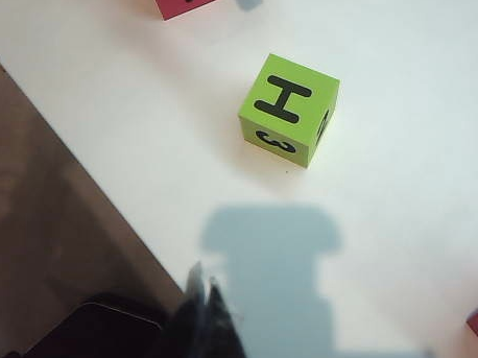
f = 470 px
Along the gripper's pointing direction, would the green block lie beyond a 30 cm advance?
No.
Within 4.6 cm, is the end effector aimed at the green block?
No.
